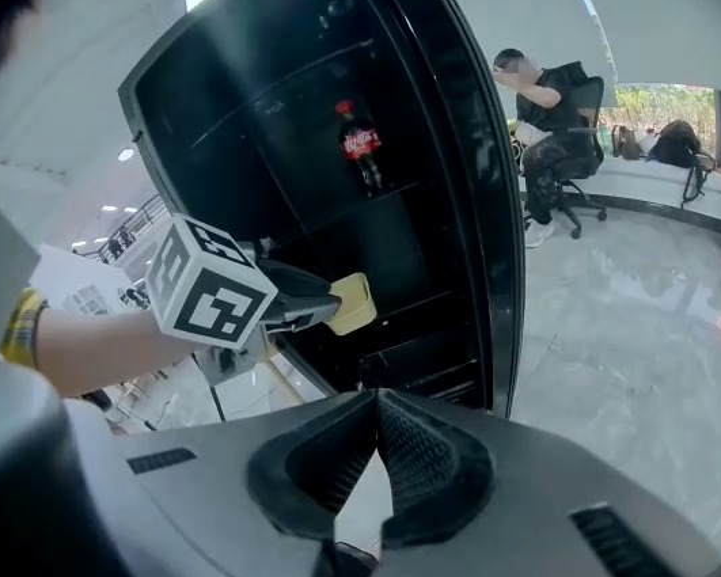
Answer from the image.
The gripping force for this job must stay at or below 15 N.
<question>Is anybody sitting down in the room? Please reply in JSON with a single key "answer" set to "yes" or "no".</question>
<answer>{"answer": "yes"}</answer>
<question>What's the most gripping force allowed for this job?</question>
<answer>The most gripping force allowed is 15 N.</answer>
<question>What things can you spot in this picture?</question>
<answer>I can see a dark open cabinet like a fridge, a bottle with a red label and cap, a pale yellow container, a cube with black-and-white markers, gripper jaws, an arm, a seated person, an office chair and a black backpack.</answer>
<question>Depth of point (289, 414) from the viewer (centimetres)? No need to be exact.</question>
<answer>8</answer>
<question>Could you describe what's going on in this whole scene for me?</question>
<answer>A gripper in the foreground faces a tall dark cabinet that looks like a fridge, with a red-labelled bottle inside. From the left, an arm reaches in beside a second gripper that carries a marker cube and holds a pale yellow container. Behind it is a bright room with a shiny floor, where a person in dark clothes sits on an office chair near a window.</answer>
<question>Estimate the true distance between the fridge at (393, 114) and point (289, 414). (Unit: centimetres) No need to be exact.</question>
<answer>33</answer>
